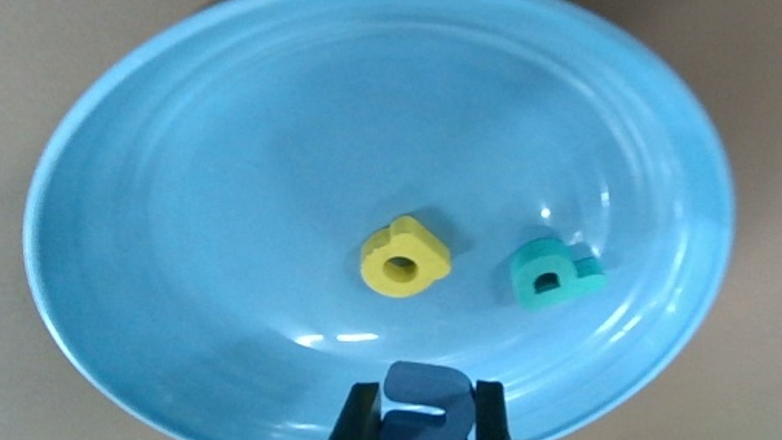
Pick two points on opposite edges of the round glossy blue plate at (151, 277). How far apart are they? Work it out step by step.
Real size ≈ 18.3 cm
Edges: (24, 243), (729, 183)
Size in the image = √((729 − 24)² + (243 − 183)²) = 708 px
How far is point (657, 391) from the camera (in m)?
0.268
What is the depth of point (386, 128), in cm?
16.6
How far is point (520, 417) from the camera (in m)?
0.237
